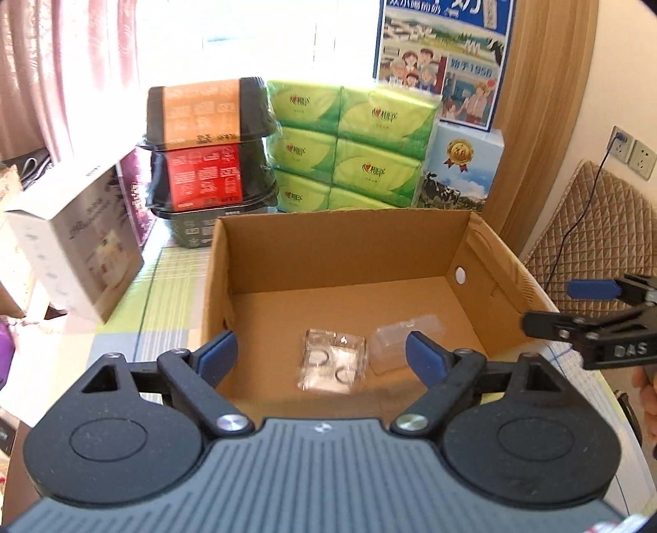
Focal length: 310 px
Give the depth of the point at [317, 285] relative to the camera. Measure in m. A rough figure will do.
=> 0.43
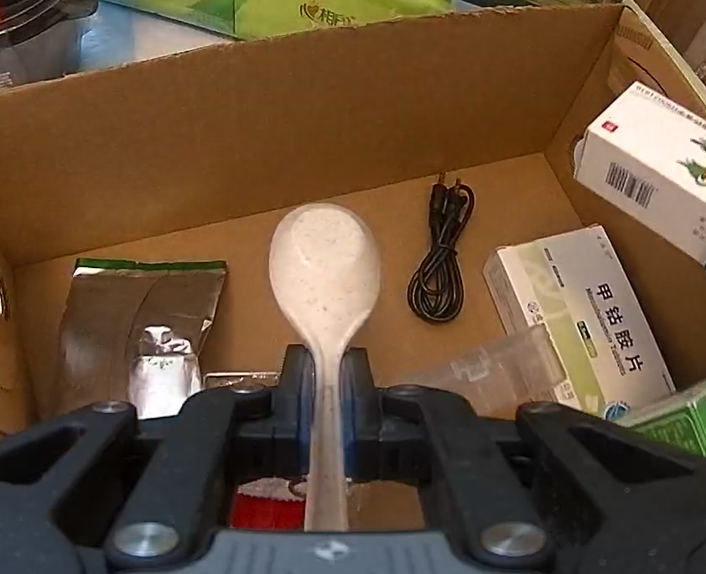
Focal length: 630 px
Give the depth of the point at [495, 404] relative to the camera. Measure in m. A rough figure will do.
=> 0.25
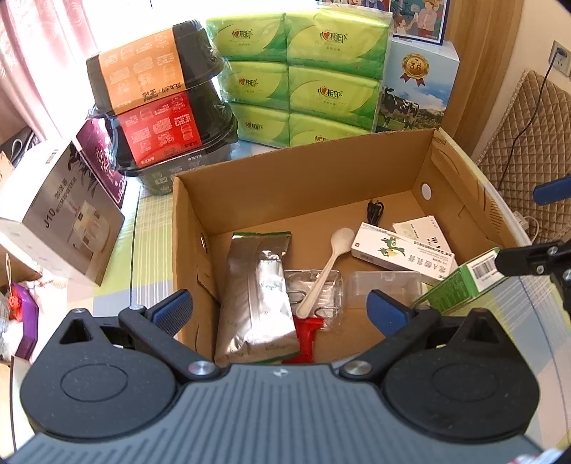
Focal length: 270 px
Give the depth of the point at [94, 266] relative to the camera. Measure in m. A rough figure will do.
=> 0.32
